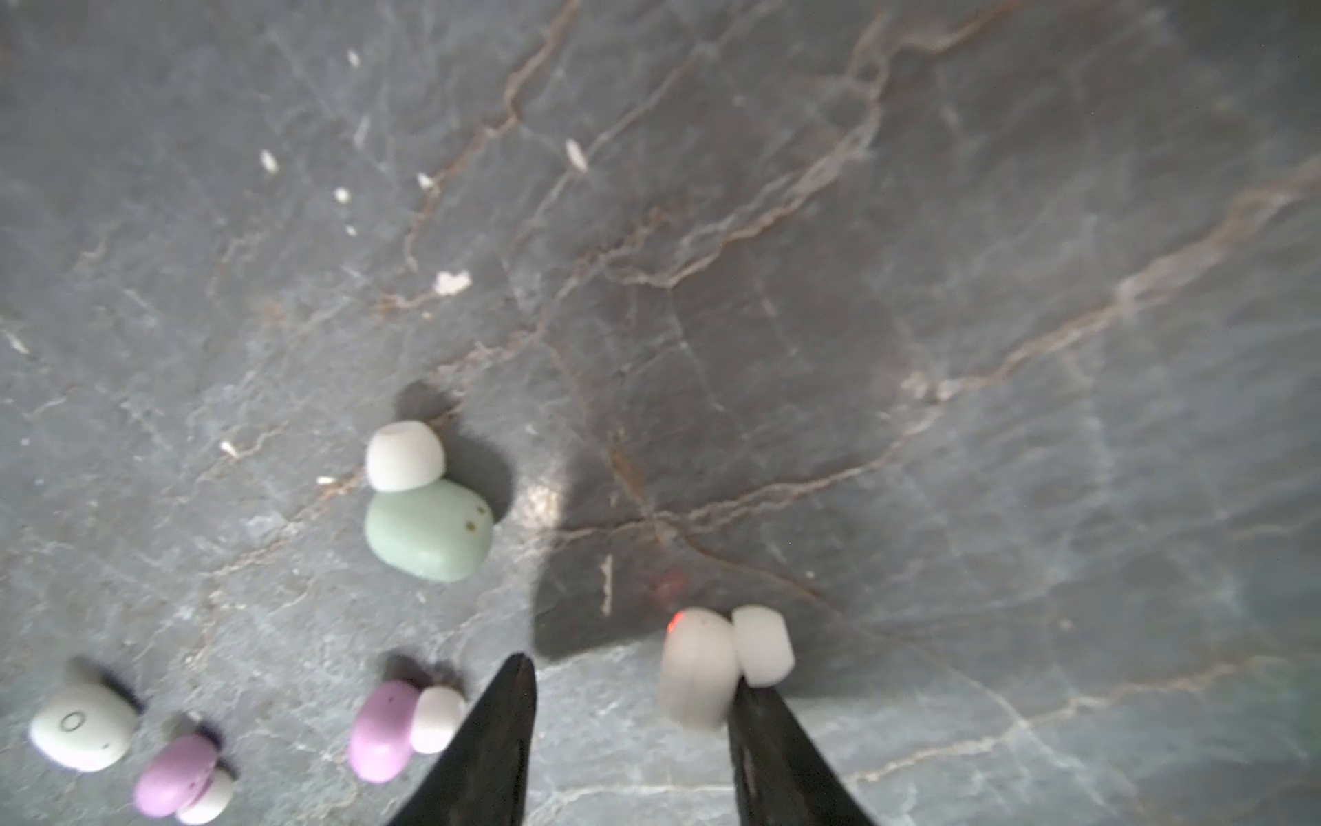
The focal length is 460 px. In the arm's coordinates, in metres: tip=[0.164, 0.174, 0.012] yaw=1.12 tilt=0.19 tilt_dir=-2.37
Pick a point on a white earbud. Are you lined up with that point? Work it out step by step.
White earbud: pixel (695, 672)
Spot straight below the gripper: (631, 658)
Error right in the picture ≈ 0.014 m
Error up in the picture ≈ 0.009 m, ignoring height (the point only appears below the landing spot because of the viewpoint)
Picture right, in the arm's axes = (cos(yaw), sin(yaw)) = (cos(1.12), sin(1.12)) = (0.436, 0.900)
Picture up, in the arm's axes = (-sin(yaw), cos(yaw)) = (-0.900, 0.436)
Move = error right × picture right + error up × picture up = 0.014 × (0.436, 0.900) + 0.009 × (-0.900, 0.436) = (-0.002, 0.017) m
Goal = tip + move = (0.164, 0.174) + (-0.002, 0.017) = (0.162, 0.191) m
Distance to move = √((-0.002)² + 0.017²) = 0.017 m
Lined up (within 0.02 m)? 0.017 < 0.02, so yes
